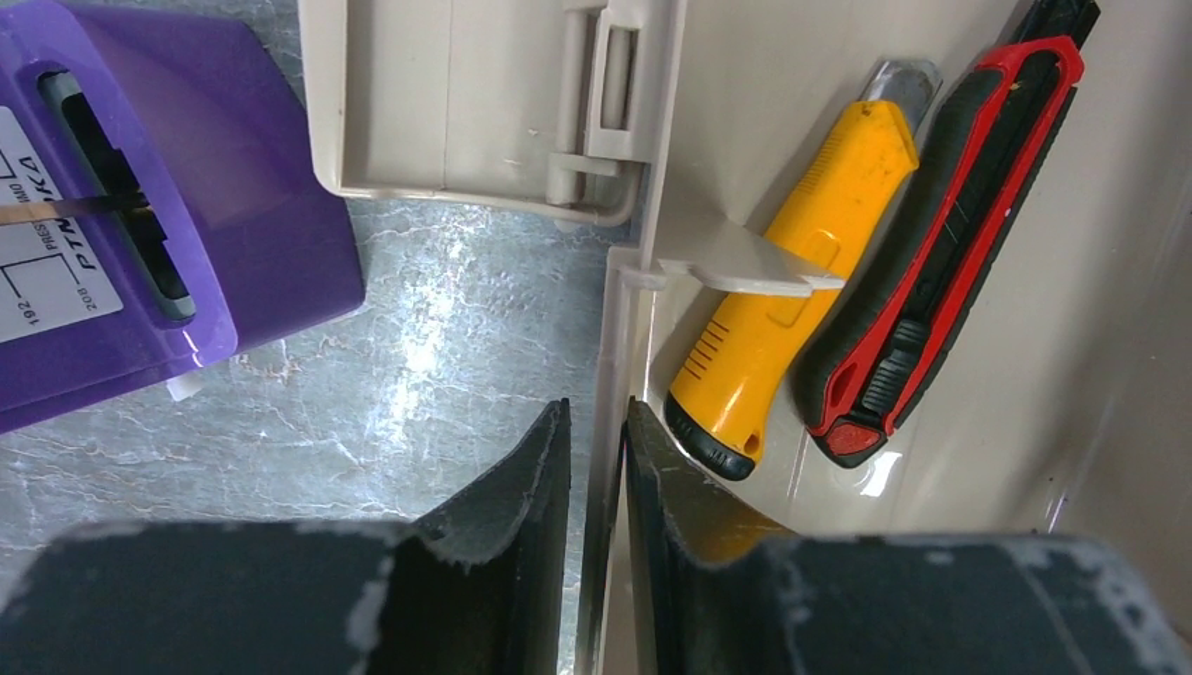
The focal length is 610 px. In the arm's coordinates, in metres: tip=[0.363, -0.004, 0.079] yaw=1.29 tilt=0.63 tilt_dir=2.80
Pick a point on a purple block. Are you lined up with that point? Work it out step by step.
Purple block: pixel (196, 106)
Spot straight below the gripper: (589, 344)
Error right in the image: about -0.095 m
Error up in the image: about 0.074 m
Image right, in the arm's axes = (cos(yaw), sin(yaw)) = (cos(1.29), sin(1.29)) = (0.277, 0.961)
Image up, in the arm's axes = (-sin(yaw), cos(yaw)) = (-0.961, 0.277)
Move = error right * image right + error up * image up = -0.095 * (0.277, 0.961) + 0.074 * (-0.961, 0.277) = (-0.097, -0.071) m
Goal = tip + move = (0.363, -0.004) + (-0.097, -0.071) = (0.266, -0.075) m
Length of the move = sqrt((-0.097)^2 + (-0.071)^2) = 0.120 m
Lined up (within 0.02 m)? 0.120 >= 0.02, so no
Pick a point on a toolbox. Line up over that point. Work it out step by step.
Toolbox: pixel (651, 108)
Spot straight below the gripper: (589, 344)
Error right in the image: about 0.009 m
Error up in the image: about 0.068 m
Image right, in the arm's axes = (cos(yaw), sin(yaw)) = (cos(1.29), sin(1.29)) = (0.277, 0.961)
Image up, in the arm's axes = (-sin(yaw), cos(yaw)) = (-0.961, 0.277)
Move = error right * image right + error up * image up = 0.009 * (0.277, 0.961) + 0.068 * (-0.961, 0.277) = (-0.063, 0.027) m
Goal = tip + move = (0.363, -0.004) + (-0.063, 0.027) = (0.300, 0.023) m
Length of the move = sqrt((-0.063)^2 + 0.027^2) = 0.069 m
Lined up already (within 0.02 m)? 0.069 >= 0.02, so no
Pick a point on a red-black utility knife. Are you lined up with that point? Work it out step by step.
Red-black utility knife: pixel (866, 366)
Spot straight below the gripper: (589, 344)
Error right in the image: about 0.089 m
Error up in the image: about -0.001 m
Image right, in the arm's axes = (cos(yaw), sin(yaw)) = (cos(1.29), sin(1.29)) = (0.277, 0.961)
Image up, in the arm's axes = (-sin(yaw), cos(yaw)) = (-0.961, 0.277)
Move = error right * image right + error up * image up = 0.089 * (0.277, 0.961) + (-0.001) * (-0.961, 0.277) = (0.026, 0.085) m
Goal = tip + move = (0.363, -0.004) + (0.026, 0.085) = (0.389, 0.081) m
Length of the move = sqrt(0.026^2 + 0.085^2) = 0.089 m
Lined up (within 0.02 m)? 0.089 >= 0.02, so no
